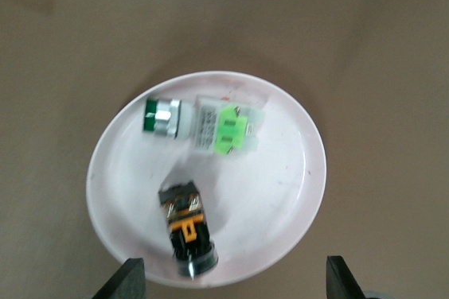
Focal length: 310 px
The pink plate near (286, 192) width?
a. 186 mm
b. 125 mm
a
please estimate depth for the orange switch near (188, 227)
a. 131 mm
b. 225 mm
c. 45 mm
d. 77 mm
b
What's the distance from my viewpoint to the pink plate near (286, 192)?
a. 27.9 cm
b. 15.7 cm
a
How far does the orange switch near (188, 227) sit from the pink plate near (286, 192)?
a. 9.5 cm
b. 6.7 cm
a
